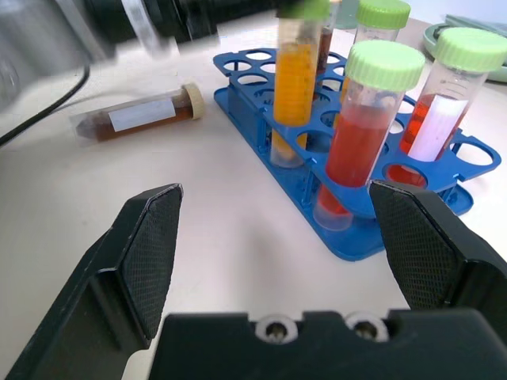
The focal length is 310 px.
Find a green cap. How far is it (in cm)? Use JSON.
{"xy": [383, 65], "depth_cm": 13.6}
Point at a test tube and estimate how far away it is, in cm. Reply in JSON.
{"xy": [469, 53], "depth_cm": 15.7}
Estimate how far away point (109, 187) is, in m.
0.236
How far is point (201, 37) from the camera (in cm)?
18.1
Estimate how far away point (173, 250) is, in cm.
9.4
